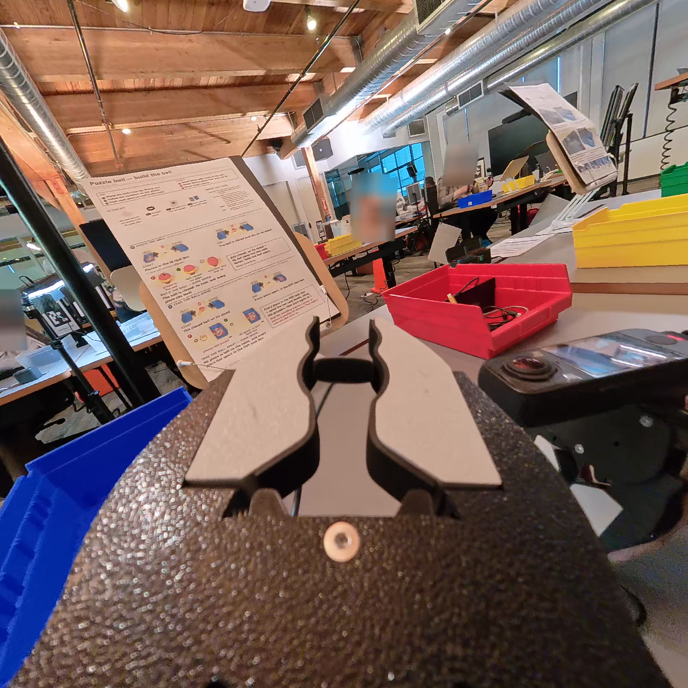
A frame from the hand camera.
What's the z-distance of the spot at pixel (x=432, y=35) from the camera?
331.0 cm.
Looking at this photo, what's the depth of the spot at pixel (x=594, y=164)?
98.9 cm.
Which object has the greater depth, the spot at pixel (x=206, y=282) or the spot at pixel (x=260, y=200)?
The spot at pixel (x=260, y=200).
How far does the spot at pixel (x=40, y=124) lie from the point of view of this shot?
288.5 cm.
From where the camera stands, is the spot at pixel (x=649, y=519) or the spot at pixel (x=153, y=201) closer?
The spot at pixel (x=649, y=519).
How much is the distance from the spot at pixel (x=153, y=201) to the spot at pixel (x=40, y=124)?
404.7 cm.
